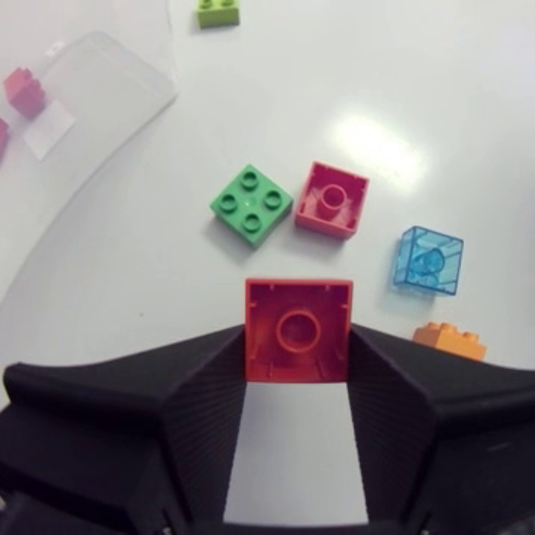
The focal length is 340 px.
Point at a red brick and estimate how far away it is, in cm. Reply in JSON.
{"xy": [299, 330], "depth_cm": 10.6}
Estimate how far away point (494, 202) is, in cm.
20.2
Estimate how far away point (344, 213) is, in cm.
17.9
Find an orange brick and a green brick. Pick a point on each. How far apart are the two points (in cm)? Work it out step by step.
Orange brick: pixel (449, 341), depth ≈ 15.1 cm
Green brick: pixel (251, 201), depth ≈ 17.0 cm
Gap across the image ≈ 12.1 cm
Depth gap = 17.0 - 15.1 = 1.9 cm
Total distance = sqrt(gap across the image^2 + depth gap^2) = sqrt(12.1^2 + 1.9^2) = 12.2 cm
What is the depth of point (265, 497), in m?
0.157
